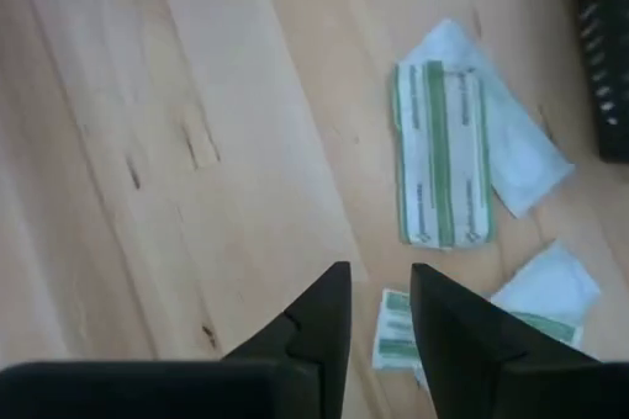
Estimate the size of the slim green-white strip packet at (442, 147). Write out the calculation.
Physical size ≈ 8.6 cm
Edge pixels: (437, 61), (448, 248)
Size in the image = √((448 - 437)² + (248 - 61)²) = 187 px
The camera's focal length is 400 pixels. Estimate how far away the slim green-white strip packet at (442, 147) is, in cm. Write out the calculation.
Distance from the camera = focal length · physical size / size in the image = 400 · 8.6 / 187 = 18.4 cm
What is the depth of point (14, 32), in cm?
17.4
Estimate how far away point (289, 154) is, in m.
0.182
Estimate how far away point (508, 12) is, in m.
0.189
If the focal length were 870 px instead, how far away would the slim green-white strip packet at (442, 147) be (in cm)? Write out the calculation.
Distance from the camera = focal length · physical size / size in the image = 870 · 8.6 / 187 = 40.0 cm
